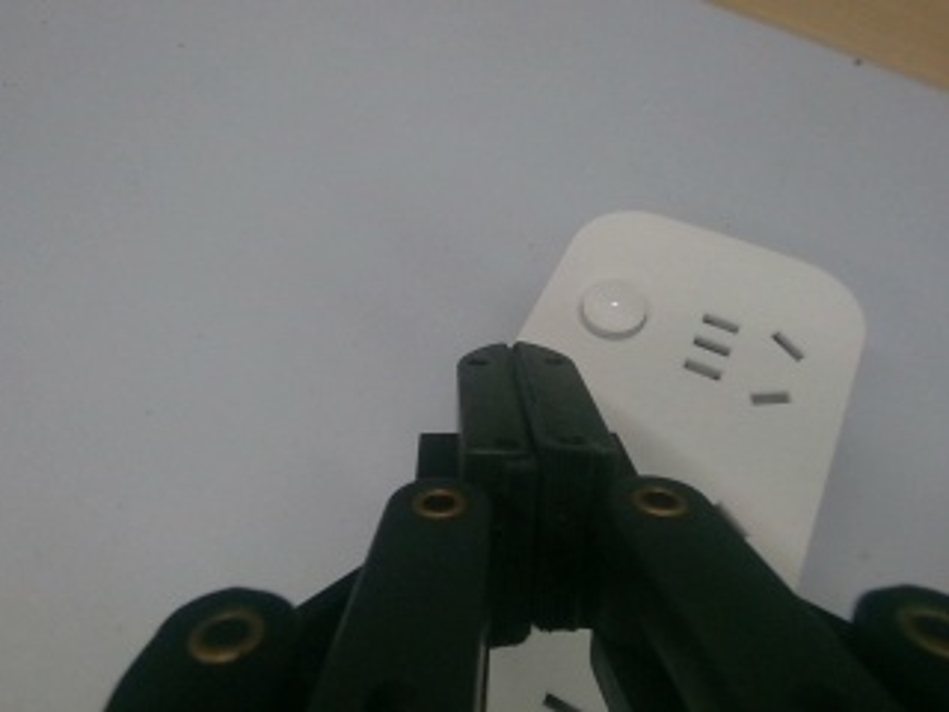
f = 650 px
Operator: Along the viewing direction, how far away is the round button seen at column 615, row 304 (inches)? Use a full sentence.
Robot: The round button seen at column 615, row 304 sits 5.7 inches from the camera.
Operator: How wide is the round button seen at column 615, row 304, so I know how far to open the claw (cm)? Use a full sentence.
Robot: The estimated width of the round button seen at column 615, row 304 is 1.4 centimeters.
